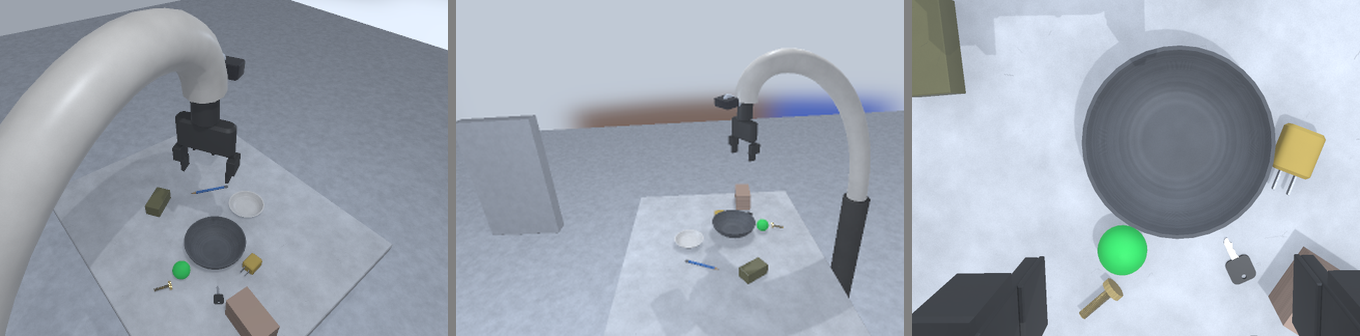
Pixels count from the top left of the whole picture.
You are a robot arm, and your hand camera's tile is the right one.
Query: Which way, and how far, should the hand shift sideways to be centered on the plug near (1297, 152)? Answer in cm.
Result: Right 9.9 centimeters.
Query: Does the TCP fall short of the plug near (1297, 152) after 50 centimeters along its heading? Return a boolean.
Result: False
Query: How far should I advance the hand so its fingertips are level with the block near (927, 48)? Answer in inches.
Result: 9.5 inches.
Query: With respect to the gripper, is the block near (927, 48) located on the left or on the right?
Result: Left.
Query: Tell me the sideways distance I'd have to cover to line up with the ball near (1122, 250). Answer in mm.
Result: Left 35 millimeters.
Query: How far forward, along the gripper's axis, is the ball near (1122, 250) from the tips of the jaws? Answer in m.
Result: 0.231 meters.
